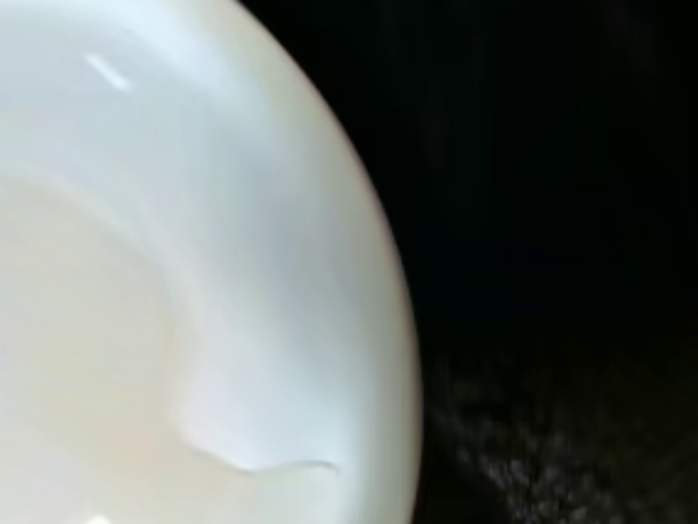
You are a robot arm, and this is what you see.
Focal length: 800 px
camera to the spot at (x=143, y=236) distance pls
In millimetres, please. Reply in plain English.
The distance between the lens and the spot at (x=143, y=236) is 163 millimetres.
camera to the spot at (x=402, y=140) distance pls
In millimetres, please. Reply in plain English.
The distance between the lens and the spot at (x=402, y=140) is 162 millimetres.
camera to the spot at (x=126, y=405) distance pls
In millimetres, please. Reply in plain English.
The distance between the lens and the spot at (x=126, y=405) is 163 millimetres.
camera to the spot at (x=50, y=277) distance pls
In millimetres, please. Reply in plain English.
The distance between the lens and the spot at (x=50, y=277) is 164 millimetres.
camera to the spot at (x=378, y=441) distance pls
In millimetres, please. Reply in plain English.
The distance between the lens and the spot at (x=378, y=441) is 160 millimetres.
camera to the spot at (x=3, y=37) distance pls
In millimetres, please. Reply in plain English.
The distance between the lens and the spot at (x=3, y=37) is 162 millimetres.
